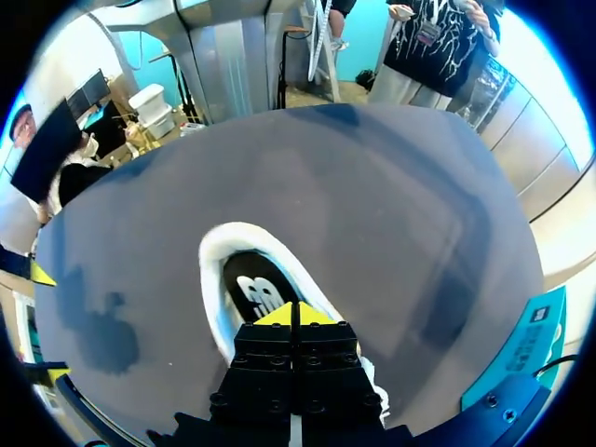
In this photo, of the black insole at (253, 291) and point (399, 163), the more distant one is point (399, 163).
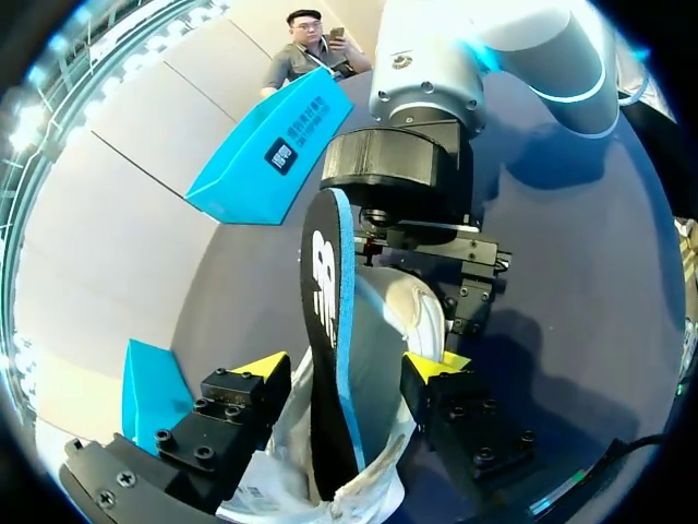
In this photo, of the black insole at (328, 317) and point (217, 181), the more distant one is point (217, 181).
